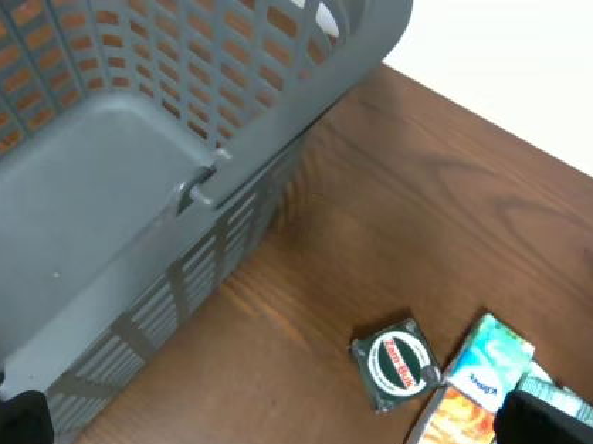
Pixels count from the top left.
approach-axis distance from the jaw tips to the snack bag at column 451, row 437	20.1 centimeters
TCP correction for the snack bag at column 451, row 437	14.9 centimeters to the right and 22.6 centimeters down
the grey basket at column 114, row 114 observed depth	46.8 centimeters
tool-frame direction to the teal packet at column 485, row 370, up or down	down
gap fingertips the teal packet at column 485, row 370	36.1 centimeters
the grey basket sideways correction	16.0 centimeters to the left
